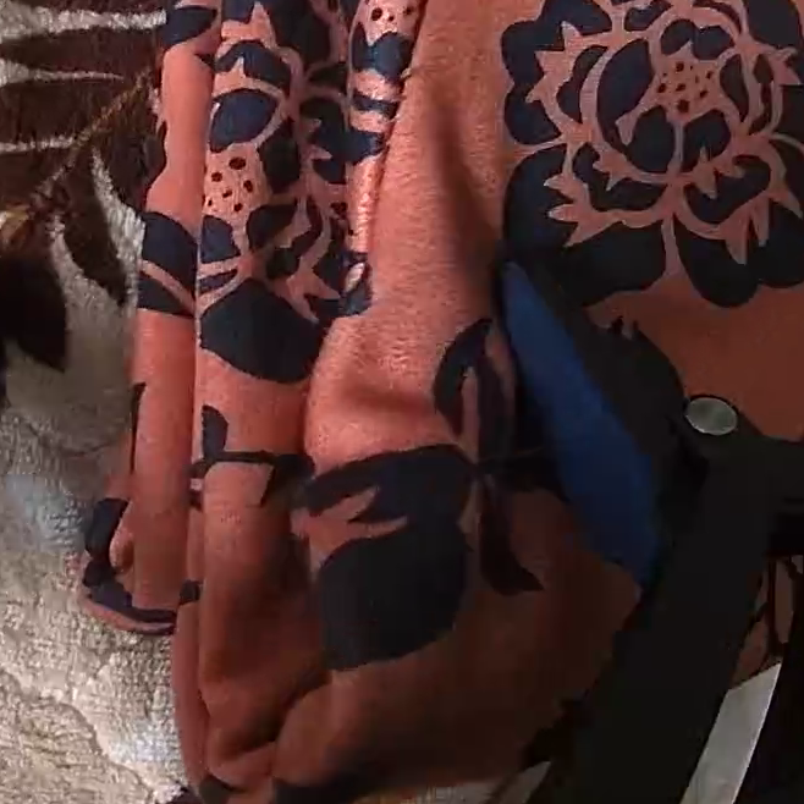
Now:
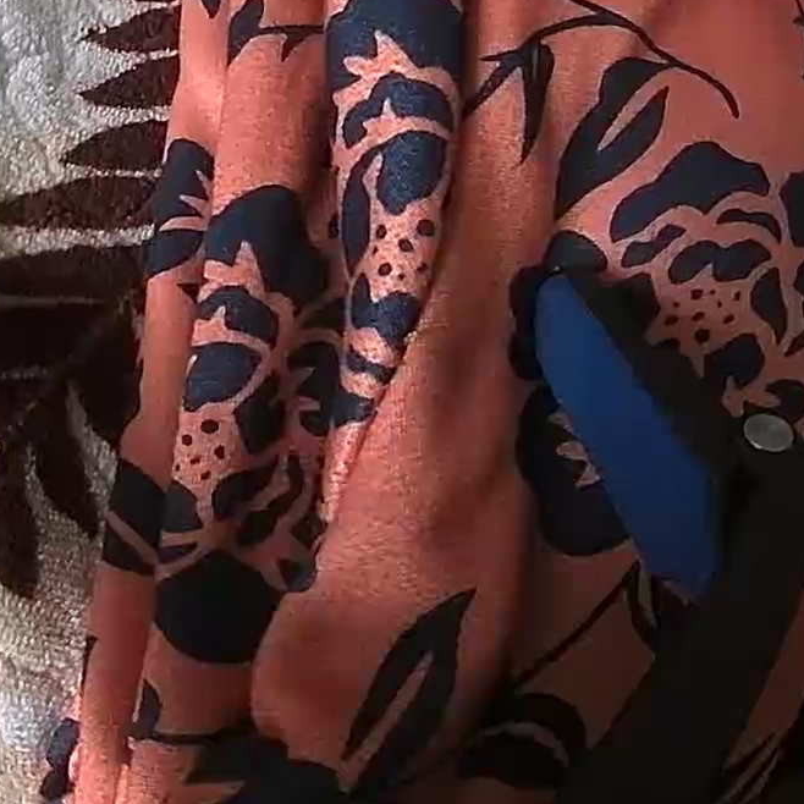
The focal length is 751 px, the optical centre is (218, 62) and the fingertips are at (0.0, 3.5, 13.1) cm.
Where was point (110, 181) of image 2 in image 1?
out of view
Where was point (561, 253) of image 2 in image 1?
[559, 11]
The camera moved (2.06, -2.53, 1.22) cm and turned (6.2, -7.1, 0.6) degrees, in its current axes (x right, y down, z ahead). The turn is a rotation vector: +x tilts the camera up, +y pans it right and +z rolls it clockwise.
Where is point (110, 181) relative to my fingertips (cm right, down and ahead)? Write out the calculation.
Same point in image 1: out of view, so can't triangulate
Depth by eye ≈ 14.2 cm
Right of the camera = (x - centre x) × depth / focal length = (110 - 218) × 14.2 / 751 = -2.0 cm
Down from the camera = (y - centre y) × depth / focal length = (181 - 62) × 14.2 / 751 = 2.3 cm
From the fingertips = (right, down, depth) - fingertips = (-2.0, 2.3, 14.2) - (0.0, 3.5, 13.1) = (-2.0, -1.2, 1.1) cm
Between the fingers? maybe
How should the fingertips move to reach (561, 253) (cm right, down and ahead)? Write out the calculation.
Same point in image 1: (559, 11)
Lens distortion: too large to triangulate
Depth by eye ≈ 9.7 cm
Right of the camera ≈ 4.9 cm
Down from the camera ≈ 2.7 cm
From the fingertips = (right, down, depth) - fingertips = (4.9, 2.7, 9.7) - (0.0, 3.5, 13.1) = (4.9, -0.8, -3.4) cm
Between the fingers? maybe
